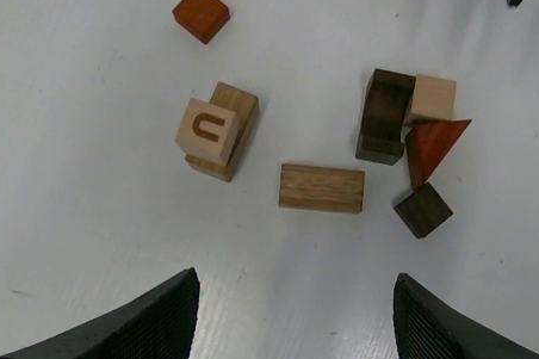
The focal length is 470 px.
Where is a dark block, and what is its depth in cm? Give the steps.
Pixel: (423, 210)
Edges: (407, 224), (441, 197)
Apparent size = sqrt((441 - 407)^2 + (224 - 197)^2) = 43 px
Actual size: about 3.1 cm
Distance from the camera = focal length * actual size / apparent size = 470 * 3.1 / 43 = 33.9 cm
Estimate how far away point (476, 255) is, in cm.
34.9
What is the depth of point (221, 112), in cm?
28.5
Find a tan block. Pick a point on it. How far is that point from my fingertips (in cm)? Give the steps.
Where the fingertips would meet: pixel (293, 281), depth: about 14.9 cm
Tan block: pixel (209, 130), depth: about 28.3 cm
Ahead = object depth - fingertip depth = 28.3 - 14.9 = 13.4 cm
Right of the fingertips: about -5.6 cm
Down from the fingertips: about -7.6 cm
Straight-line distance = sqrt(ahead^2 + right^2 + down^2) = sqrt(13.4^2 + (-5.6)^2 + (-7.6)^2) = 16.4 cm
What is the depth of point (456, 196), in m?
0.352
